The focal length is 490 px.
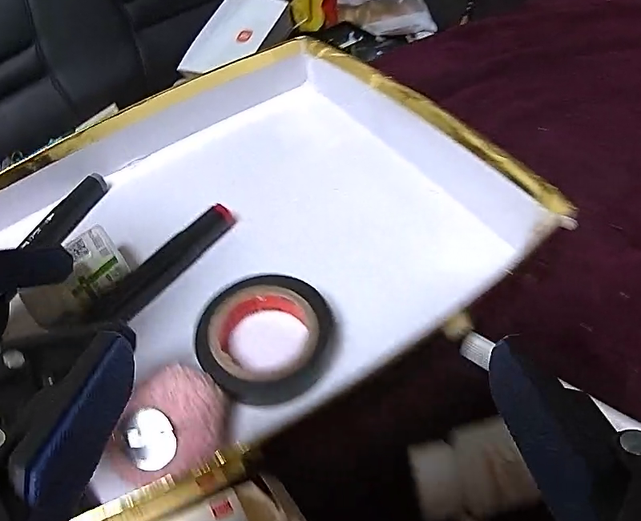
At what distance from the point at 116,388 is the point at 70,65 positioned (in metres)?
1.00

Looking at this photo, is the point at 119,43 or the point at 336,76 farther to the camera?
the point at 119,43

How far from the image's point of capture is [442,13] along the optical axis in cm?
102.1

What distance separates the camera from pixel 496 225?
9.77 inches

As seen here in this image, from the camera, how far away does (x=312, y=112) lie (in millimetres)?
333

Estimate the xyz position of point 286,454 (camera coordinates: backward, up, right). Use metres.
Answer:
(-0.196, -0.082, -0.014)

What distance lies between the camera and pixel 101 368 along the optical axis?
0.10 meters

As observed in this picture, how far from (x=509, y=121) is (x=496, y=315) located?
0.530ft

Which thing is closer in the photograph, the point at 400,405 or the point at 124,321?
the point at 400,405

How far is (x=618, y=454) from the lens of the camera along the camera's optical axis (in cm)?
7.1

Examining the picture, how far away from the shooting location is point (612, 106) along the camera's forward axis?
0.32 meters

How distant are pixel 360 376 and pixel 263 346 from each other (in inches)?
2.61

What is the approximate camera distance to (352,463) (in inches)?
7.58

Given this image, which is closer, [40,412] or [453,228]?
[40,412]

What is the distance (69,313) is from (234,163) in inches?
5.54

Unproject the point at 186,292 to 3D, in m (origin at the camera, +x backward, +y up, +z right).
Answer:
(-0.248, -0.017, -0.069)

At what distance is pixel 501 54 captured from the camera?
0.37 metres
